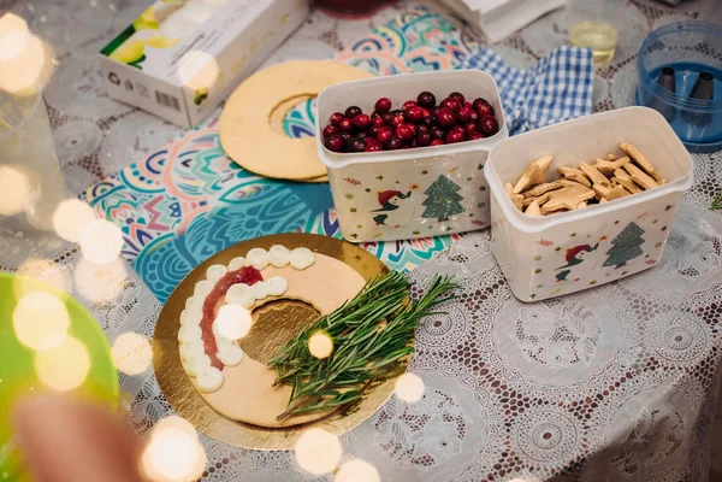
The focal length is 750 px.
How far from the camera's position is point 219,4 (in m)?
1.17

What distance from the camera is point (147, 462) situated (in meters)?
0.82

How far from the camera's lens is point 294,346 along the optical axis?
852mm

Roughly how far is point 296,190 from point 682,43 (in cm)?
63

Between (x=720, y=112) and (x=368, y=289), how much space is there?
21.5 inches

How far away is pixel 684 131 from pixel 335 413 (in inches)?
24.9

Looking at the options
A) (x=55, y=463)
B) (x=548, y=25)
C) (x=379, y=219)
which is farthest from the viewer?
(x=548, y=25)

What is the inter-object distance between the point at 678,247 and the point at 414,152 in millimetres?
367

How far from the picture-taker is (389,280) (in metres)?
0.92

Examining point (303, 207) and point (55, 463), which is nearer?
point (55, 463)

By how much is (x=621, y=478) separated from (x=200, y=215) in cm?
63

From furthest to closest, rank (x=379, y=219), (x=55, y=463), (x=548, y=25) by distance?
(x=548, y=25)
(x=379, y=219)
(x=55, y=463)

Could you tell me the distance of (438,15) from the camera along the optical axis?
1.28m

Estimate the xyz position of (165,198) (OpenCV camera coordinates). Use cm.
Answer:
(-28, -6, 106)

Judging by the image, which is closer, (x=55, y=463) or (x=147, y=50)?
(x=55, y=463)

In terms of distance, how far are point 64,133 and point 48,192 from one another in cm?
19

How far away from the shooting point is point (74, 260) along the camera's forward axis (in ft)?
3.29

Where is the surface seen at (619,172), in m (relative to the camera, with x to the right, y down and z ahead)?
(0.31, -0.08, 0.89)

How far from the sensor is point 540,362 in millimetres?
874

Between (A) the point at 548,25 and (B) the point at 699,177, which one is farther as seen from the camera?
(A) the point at 548,25

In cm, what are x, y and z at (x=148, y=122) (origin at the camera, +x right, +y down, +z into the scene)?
(-33, -18, 116)

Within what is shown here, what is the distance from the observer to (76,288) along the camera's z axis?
98 cm

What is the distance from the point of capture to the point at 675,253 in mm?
953
